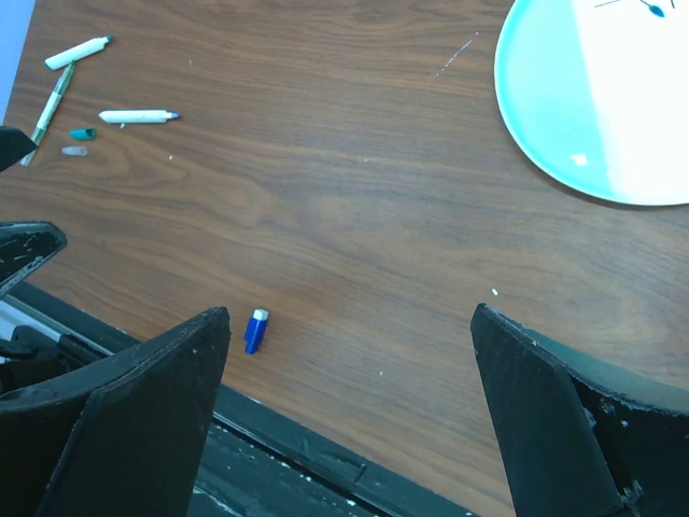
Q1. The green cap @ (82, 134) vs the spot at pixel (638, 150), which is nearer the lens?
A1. spot at pixel (638, 150)

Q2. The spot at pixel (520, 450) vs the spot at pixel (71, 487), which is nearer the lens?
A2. spot at pixel (71, 487)

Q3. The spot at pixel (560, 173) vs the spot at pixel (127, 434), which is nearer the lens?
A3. spot at pixel (127, 434)

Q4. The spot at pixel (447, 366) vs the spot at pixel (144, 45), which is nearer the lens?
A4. spot at pixel (447, 366)

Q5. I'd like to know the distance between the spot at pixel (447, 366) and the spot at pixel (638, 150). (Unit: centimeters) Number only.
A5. 20.2

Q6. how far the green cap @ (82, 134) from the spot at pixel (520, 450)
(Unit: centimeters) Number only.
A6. 56.0

